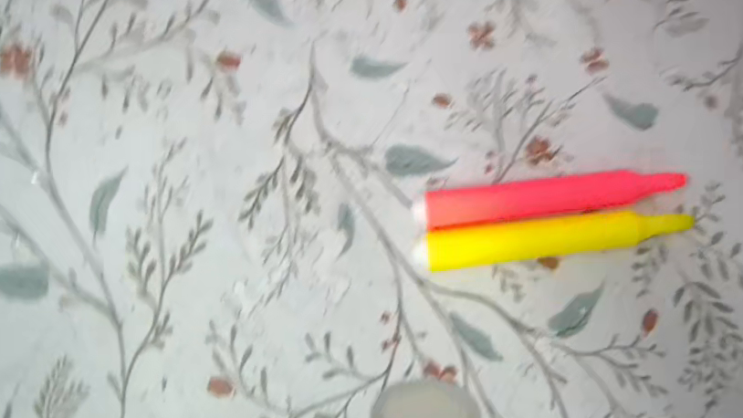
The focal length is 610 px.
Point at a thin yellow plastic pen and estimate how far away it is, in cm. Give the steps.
Pixel: (489, 244)
Endpoints: (418, 252), (692, 219)
Size in pixels = √((692 - 418)² + (252 - 219)²) = 276 px
Physical size ≈ 12.2 cm
Distance from the camera = focal length · physical size / size in pixels = 610 · 12.2 / 276 = 27.0 cm
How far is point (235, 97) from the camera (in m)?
0.282
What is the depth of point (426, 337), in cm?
26.2
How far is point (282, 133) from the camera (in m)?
0.279
